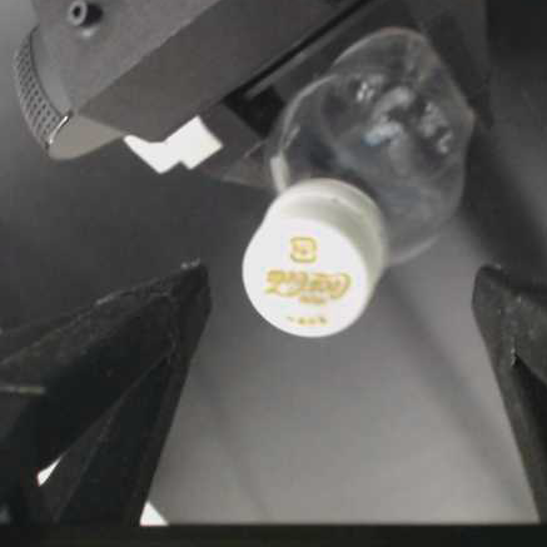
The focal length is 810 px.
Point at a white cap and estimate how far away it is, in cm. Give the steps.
Pixel: (317, 253)
Endpoints: (281, 328), (352, 187)
Span in pixels = √((352 − 281)² + (328 − 187)²) = 158 px
True span ≈ 3.8 cm
Depth = focal length × true span ÷ span in pixels = 810 × 3.8 ÷ 158 = 19.5 cm
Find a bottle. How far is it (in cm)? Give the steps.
Pixel: (367, 147)
Endpoints: (281, 115), (419, 251)
Span in pixels = √((419 − 281)² + (251 − 115)²) = 194 px
True span ≈ 6.0 cm
Depth = focal length × true span ÷ span in pixels = 810 × 6.0 ÷ 194 = 25.1 cm
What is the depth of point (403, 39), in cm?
27.9
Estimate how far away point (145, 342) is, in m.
0.121
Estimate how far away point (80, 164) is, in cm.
40.5
